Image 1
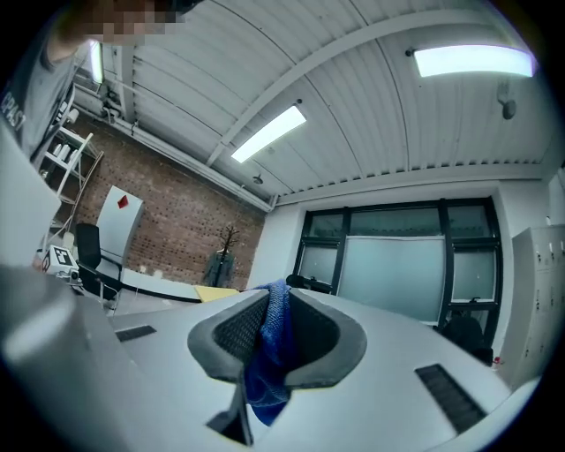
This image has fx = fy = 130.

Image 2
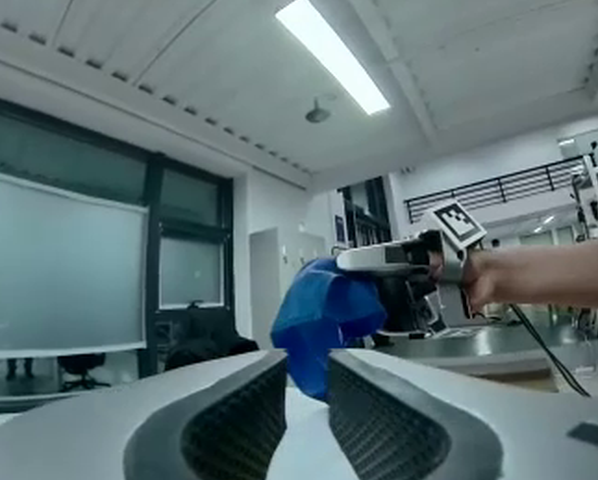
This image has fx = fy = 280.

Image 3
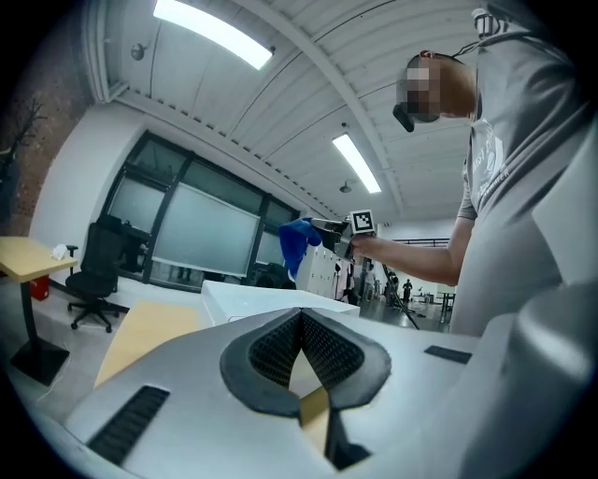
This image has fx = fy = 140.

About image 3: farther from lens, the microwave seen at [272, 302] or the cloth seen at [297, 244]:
cloth
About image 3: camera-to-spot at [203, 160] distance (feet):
6.9
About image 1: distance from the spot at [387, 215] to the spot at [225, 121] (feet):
10.2
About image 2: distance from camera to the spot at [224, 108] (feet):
8.3
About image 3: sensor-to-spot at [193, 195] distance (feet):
6.7
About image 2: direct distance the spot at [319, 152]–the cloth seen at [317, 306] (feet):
11.7
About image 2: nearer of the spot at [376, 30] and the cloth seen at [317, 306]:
cloth seen at [317, 306]
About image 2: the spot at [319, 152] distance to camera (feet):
11.8
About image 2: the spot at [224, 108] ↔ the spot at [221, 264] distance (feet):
5.6
